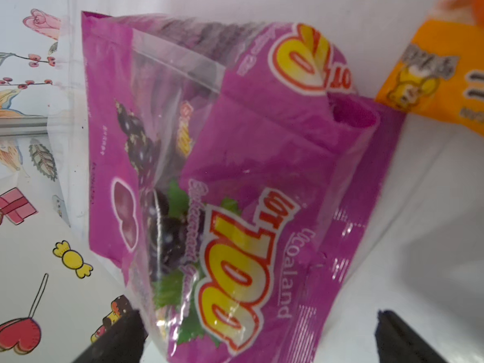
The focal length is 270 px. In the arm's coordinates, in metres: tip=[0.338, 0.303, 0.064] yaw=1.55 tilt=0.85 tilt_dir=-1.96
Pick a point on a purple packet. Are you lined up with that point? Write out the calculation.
Purple packet: pixel (235, 192)
Spot straight below the gripper: (267, 315)
Gap right in the image ~ -0.002 m
Gap up in the image ~ 0.045 m
Image right, in the arm's axes = (cos(yaw), sin(yaw)) = (cos(1.55), sin(1.55)) = (0.021, 1.000)
Image up, in the arm's axes = (-sin(yaw), cos(yaw)) = (-1.000, 0.021)
Move = gap right * image right + gap up * image up = -0.002 * (0.021, 1.000) + 0.045 * (-1.000, 0.021) = (-0.045, -0.001) m
New position = tip + move = (0.338, 0.303) + (-0.045, -0.001) = (0.293, 0.302) m
Length of the move = sqrt((-0.045)**2 + (-0.001)**2) = 0.045 m
Lined up (within 0.02 m)? 0.045 >= 0.02, so no
